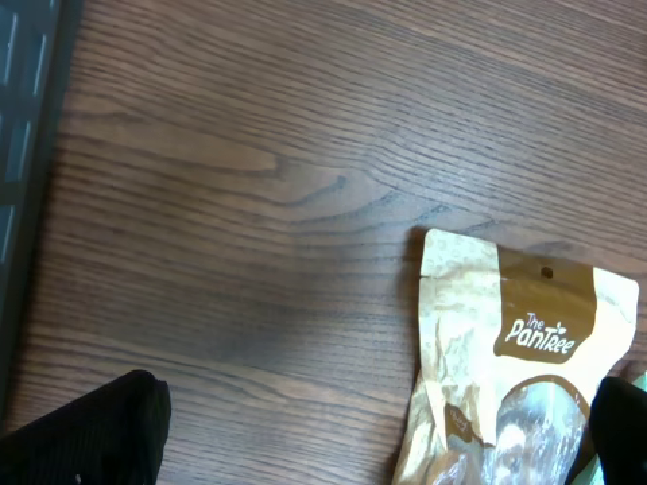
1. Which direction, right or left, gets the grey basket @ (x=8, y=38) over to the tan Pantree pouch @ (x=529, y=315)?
right
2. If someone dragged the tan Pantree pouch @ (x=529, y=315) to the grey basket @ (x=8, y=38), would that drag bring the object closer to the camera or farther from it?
closer
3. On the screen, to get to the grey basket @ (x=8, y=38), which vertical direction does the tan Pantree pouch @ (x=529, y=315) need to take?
up
